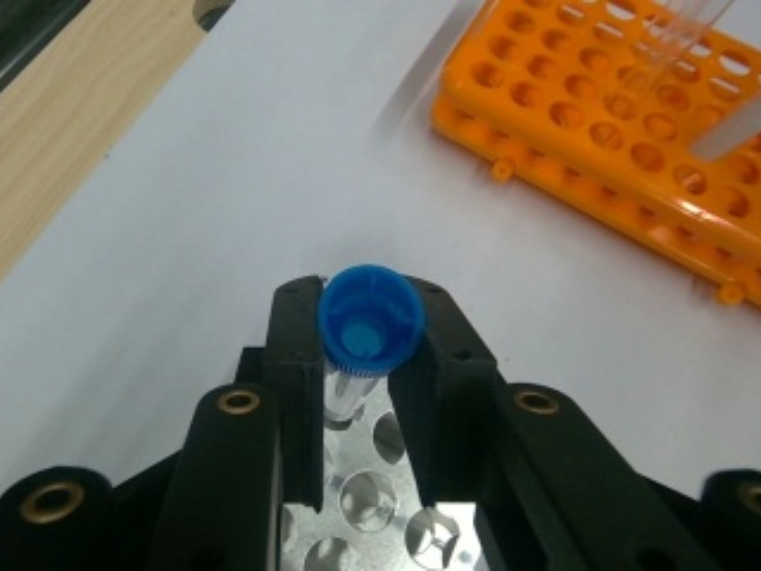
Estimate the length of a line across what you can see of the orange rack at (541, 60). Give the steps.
Physical size ~ 12.6 cm
Edges: (611, 227), (718, 34)
Size in the image = sqrt((718 - 611)**2 + (227 - 34)**2) = 221 px
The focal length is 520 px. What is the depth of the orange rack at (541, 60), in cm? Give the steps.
Distance = focal length * physical size / size in the image = 520 * 12.6 / 221 = 29.6 cm
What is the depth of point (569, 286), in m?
0.280
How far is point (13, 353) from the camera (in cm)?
25.0
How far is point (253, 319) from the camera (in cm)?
26.3
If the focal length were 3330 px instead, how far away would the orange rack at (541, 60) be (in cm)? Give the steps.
Distance = focal length * physical size / size in the image = 3330 * 12.6 / 221 = 189.9 cm
